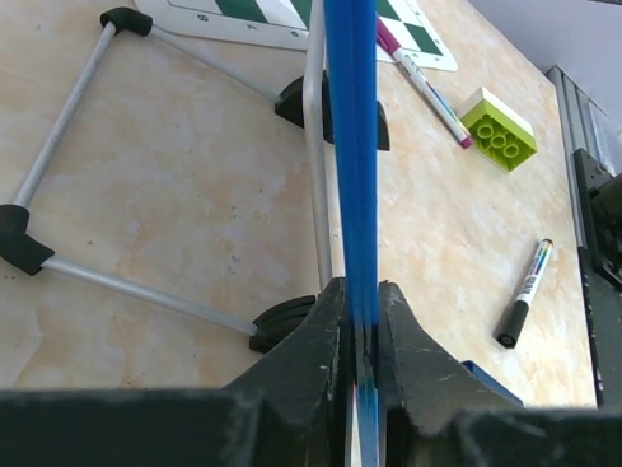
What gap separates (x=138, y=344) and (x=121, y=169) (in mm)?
77

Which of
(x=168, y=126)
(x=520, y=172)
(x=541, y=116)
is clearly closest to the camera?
(x=168, y=126)

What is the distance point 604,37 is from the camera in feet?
2.32

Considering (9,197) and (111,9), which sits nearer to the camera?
(9,197)

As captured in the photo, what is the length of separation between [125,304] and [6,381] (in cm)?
4.5

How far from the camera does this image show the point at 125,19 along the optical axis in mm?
279

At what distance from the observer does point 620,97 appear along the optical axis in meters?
0.76

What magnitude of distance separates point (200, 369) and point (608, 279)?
1.321 feet

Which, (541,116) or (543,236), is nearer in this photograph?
(543,236)

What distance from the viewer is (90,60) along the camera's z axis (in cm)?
25.7

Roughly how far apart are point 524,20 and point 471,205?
1.448ft

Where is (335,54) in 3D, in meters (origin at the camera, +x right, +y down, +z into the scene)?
(0.003, -0.022, 0.068)

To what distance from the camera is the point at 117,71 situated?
0.871 ft

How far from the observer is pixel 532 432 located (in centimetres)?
3.4

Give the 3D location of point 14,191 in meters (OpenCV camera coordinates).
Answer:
(-0.106, -0.015, 0.207)

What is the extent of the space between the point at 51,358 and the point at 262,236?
0.11 metres

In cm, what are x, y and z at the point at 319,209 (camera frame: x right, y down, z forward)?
(0.5, -1.3, 28.9)

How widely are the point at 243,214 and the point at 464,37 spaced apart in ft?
1.42

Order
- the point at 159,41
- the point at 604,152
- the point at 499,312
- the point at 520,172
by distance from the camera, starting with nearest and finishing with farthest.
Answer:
the point at 159,41, the point at 499,312, the point at 520,172, the point at 604,152

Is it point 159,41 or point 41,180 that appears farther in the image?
point 159,41

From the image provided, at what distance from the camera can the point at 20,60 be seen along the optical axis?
23.8cm

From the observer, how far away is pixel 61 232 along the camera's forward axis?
20.8cm

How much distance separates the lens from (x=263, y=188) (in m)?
0.28
